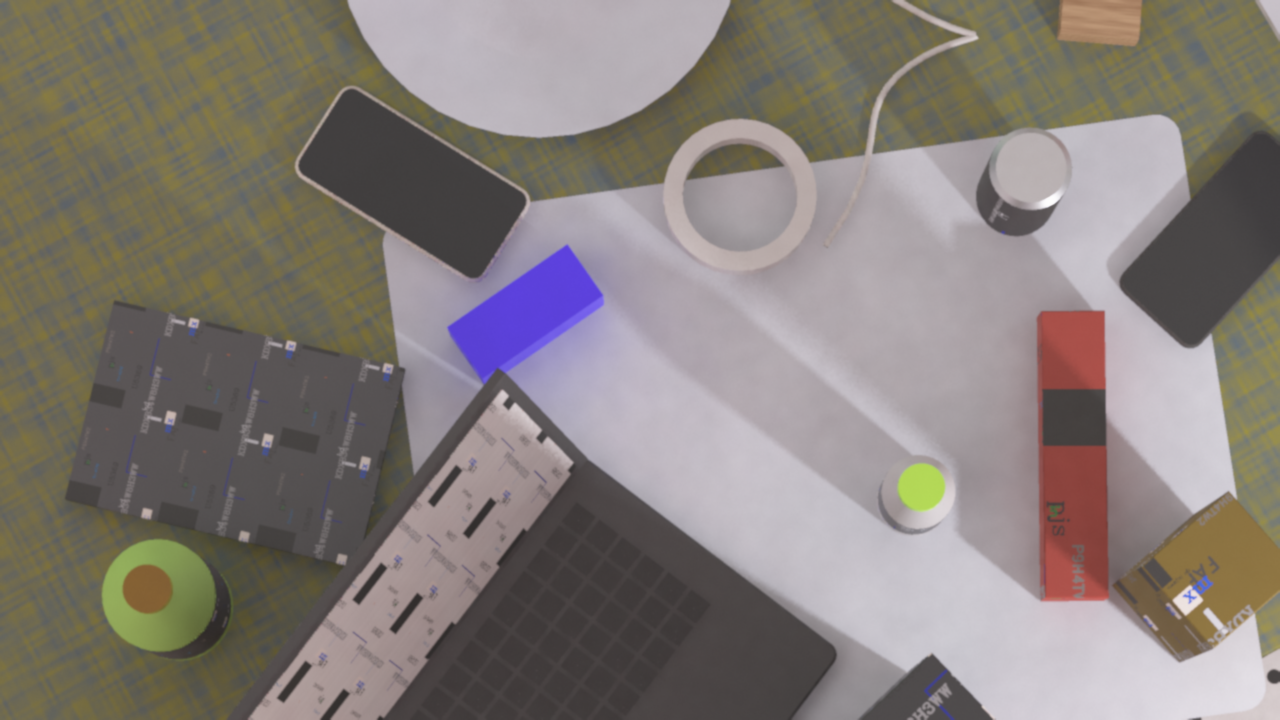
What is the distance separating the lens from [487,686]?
3.087m

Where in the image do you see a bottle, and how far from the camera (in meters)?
[915, 495], 2.999 meters

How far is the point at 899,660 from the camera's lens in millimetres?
3100

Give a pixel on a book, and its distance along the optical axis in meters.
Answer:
(235, 433), 3.107 meters

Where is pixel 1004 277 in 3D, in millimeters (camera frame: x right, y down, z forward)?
(242, -55, 3128)

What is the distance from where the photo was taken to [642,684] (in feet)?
10.124

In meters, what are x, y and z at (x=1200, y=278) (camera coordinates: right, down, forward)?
(0.371, -0.054, 3.119)

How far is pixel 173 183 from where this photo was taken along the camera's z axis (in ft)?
10.290

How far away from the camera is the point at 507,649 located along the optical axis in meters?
3.089

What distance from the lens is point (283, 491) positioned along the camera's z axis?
3103 mm

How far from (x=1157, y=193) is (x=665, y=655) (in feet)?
1.475

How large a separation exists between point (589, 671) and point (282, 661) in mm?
262

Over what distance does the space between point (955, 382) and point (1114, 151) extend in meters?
0.188

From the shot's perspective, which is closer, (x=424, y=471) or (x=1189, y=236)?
(x=424, y=471)

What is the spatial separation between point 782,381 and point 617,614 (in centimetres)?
19.0

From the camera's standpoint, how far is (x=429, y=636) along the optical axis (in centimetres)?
306.0

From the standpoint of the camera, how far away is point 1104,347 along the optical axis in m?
3.084
